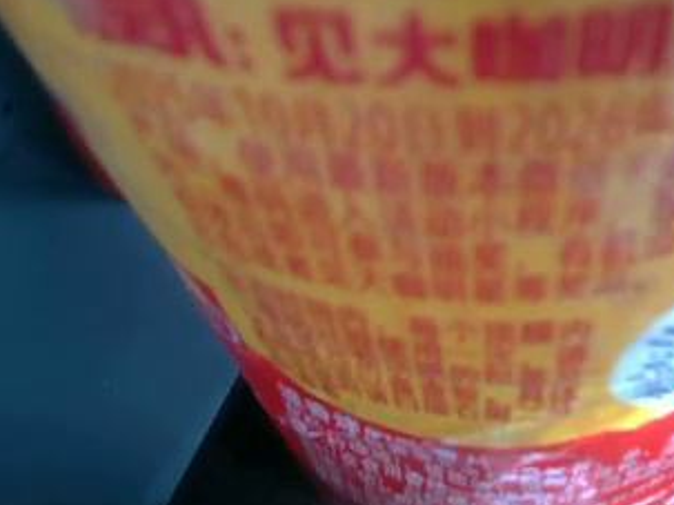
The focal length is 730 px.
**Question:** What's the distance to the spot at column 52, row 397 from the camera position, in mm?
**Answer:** 290

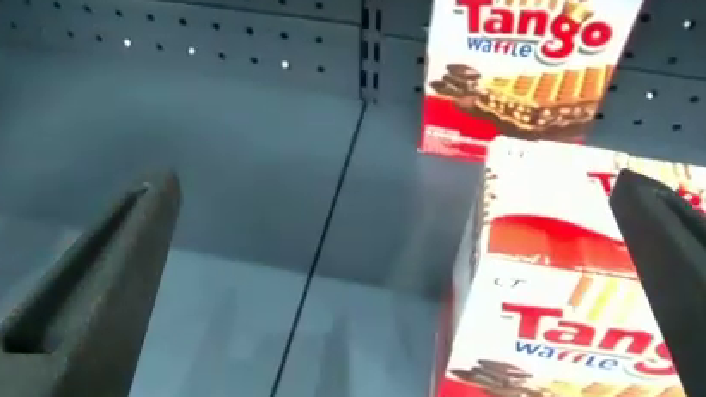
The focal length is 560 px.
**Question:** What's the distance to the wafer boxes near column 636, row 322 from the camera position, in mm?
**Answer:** 157

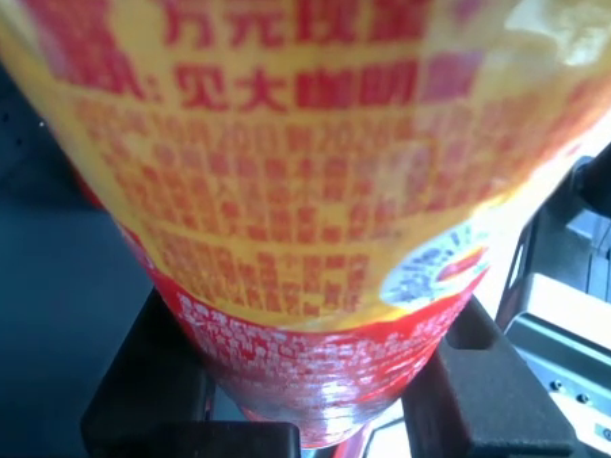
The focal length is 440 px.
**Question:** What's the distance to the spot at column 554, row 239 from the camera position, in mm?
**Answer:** 438

